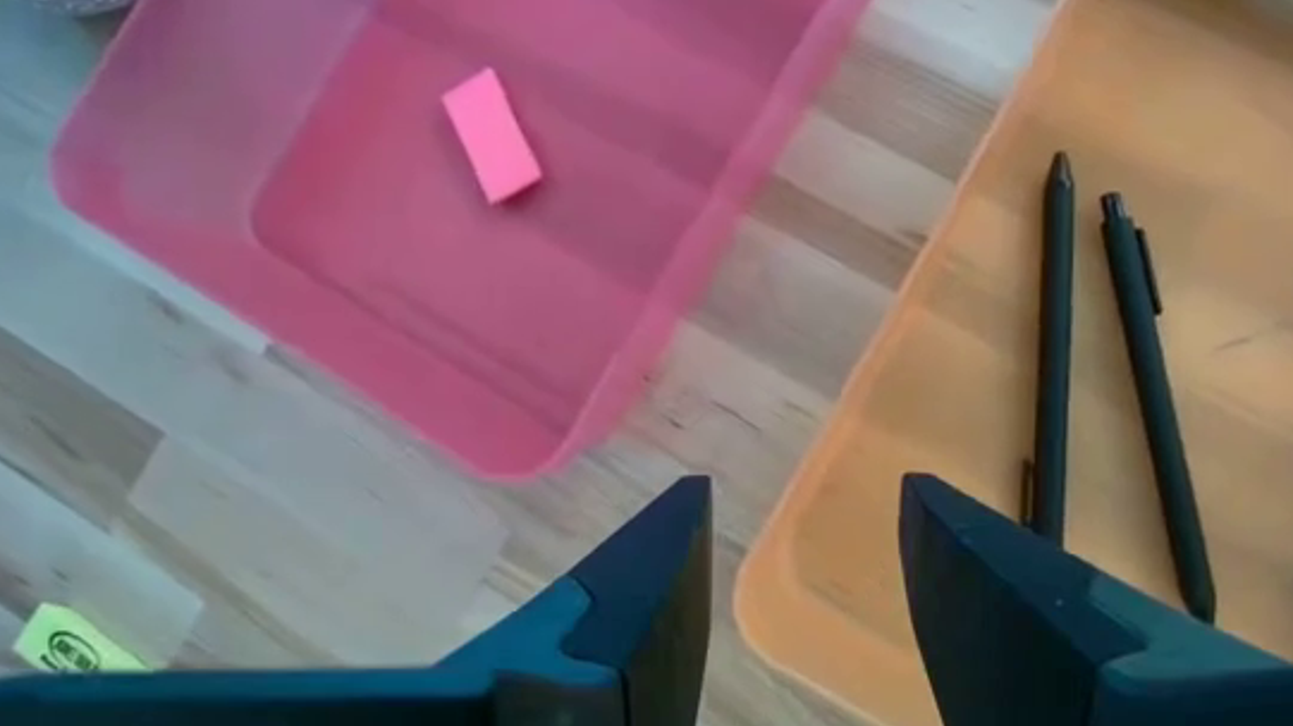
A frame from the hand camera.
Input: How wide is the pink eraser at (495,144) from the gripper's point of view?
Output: Measured across, the pink eraser at (495,144) comes to 0.9 in.
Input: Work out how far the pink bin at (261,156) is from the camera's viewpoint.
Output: The distance between the lens and the pink bin at (261,156) is 11.8 in.
